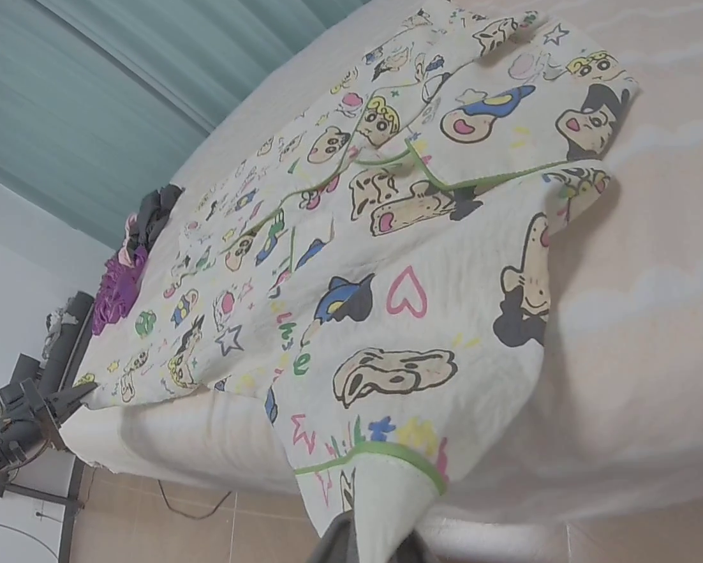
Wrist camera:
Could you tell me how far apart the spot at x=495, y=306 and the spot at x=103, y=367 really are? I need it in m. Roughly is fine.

0.86 metres

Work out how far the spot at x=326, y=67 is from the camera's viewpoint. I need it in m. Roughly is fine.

0.64 metres

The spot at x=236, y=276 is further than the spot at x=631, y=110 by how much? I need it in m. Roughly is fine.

0.18 metres

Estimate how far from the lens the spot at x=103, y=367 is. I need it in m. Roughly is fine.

0.66 metres

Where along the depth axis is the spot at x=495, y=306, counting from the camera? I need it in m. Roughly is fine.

0.11 metres

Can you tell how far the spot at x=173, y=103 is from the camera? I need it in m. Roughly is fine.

1.61 metres

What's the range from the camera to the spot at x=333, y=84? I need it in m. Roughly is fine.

0.51 metres

